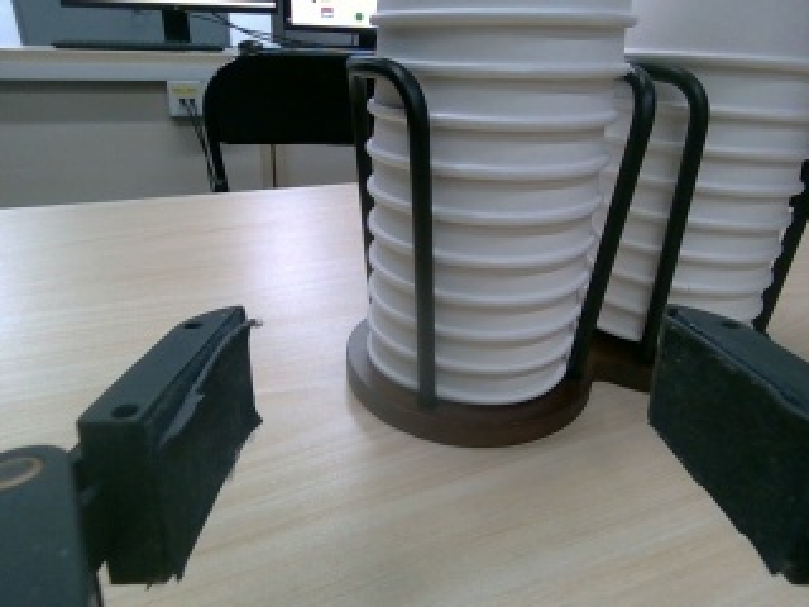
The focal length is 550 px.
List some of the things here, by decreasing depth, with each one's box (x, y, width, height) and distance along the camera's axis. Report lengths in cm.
1. white power outlet: [167, 81, 38, 35], 135.3 cm
2. black chair: [202, 51, 152, 141], 98.2 cm
3. black metal cup holder: [346, 56, 362, 389], 24.3 cm
4. white paper cup stack: [367, 0, 268, 405], 16.0 cm

